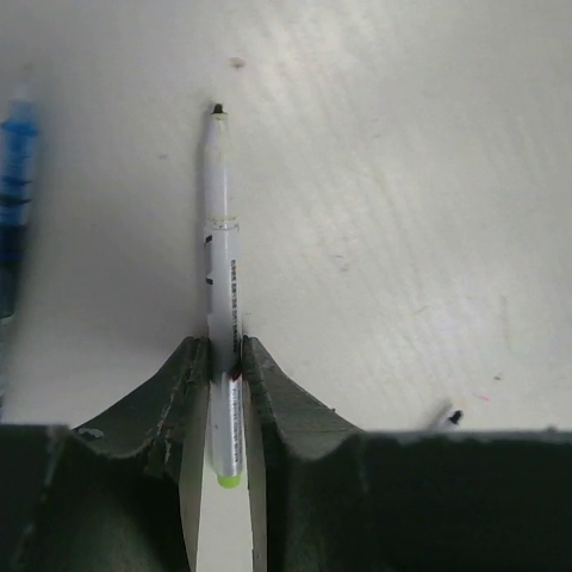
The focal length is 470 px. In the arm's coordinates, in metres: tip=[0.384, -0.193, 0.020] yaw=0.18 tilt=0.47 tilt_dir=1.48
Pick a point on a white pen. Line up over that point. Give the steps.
White pen: pixel (221, 238)
Where the gripper would land: (224, 347)
Offset right in the picture ≈ -0.002 m
Offset up in the picture ≈ 0.036 m
Picture right, in the arm's axes = (cos(yaw), sin(yaw)) = (cos(0.18), sin(0.18)) = (0.984, 0.179)
Picture up, in the arm's axes = (-sin(yaw), cos(yaw)) = (-0.179, 0.984)
Move = offset right × picture right + offset up × picture up = -0.002 × (0.984, 0.179) + 0.036 × (-0.179, 0.984) = (-0.008, 0.035) m
New position = tip + move = (0.384, -0.193) + (-0.008, 0.035) = (0.376, -0.158) m
Distance to move = √((-0.008)² + 0.035²) = 0.036 m
Lined up before the move (within 0.02 m)? 0.036 ≥ 0.02, so no
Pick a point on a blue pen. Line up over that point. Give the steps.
Blue pen: pixel (1, 250)
Where the gripper would land: (224, 347)
Offset right in the picture ≈ -0.060 m
Offset up in the picture ≈ 0.037 m
Picture right, in the arm's axes = (cos(yaw), sin(yaw)) = (cos(0.18), sin(0.18)) = (0.984, 0.179)
Picture up, in the arm's axes = (-sin(yaw), cos(yaw)) = (-0.179, 0.984)
Move = offset right × picture right + offset up × picture up = -0.060 × (0.984, 0.179) + 0.037 × (-0.179, 0.984) = (-0.066, 0.026) m
New position = tip + move = (0.384, -0.193) + (-0.066, 0.026) = (0.318, -0.167) m
Distance to move = √((-0.066)² + 0.026²) = 0.071 m
Lined up before the move (within 0.02 m)? 0.071 ≥ 0.02, so no
